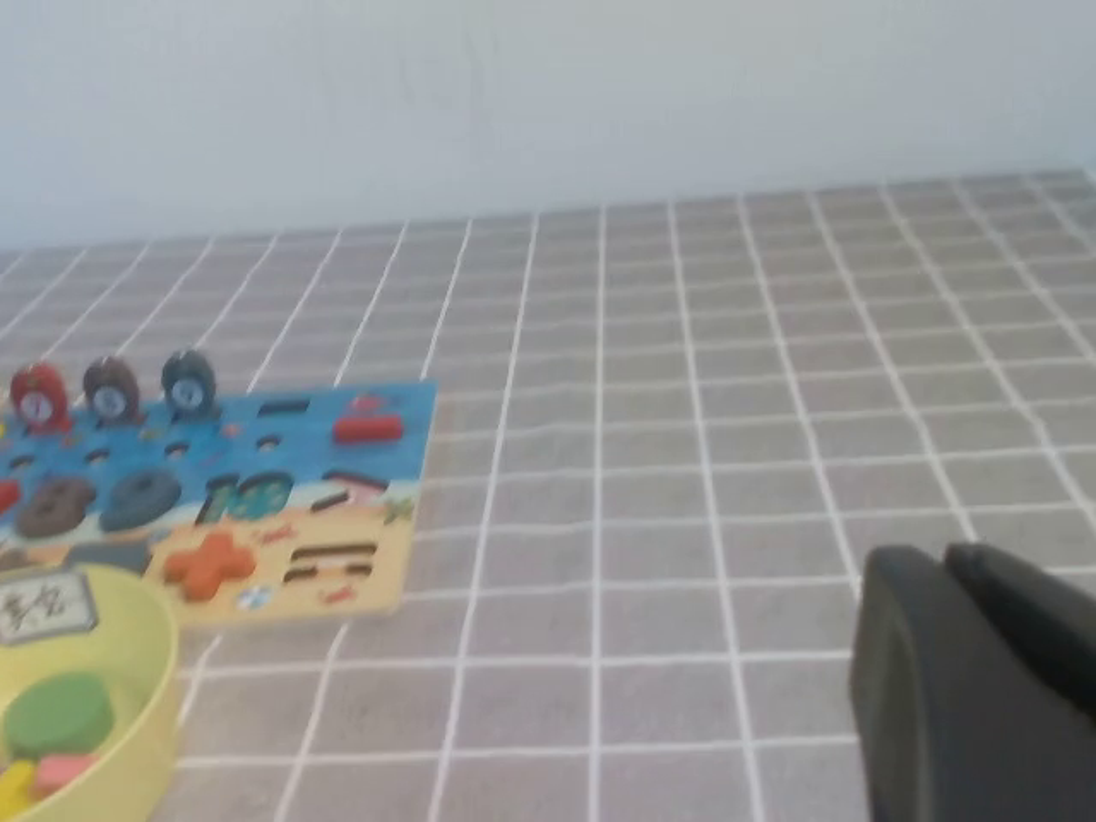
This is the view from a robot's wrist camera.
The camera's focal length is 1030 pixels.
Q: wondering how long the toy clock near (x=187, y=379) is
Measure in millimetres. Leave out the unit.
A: 35
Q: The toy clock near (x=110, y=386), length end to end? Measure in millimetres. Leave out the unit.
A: 36
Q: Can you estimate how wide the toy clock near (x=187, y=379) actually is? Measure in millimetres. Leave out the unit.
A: 25
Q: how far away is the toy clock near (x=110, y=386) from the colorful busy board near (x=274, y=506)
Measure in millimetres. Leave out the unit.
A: 129
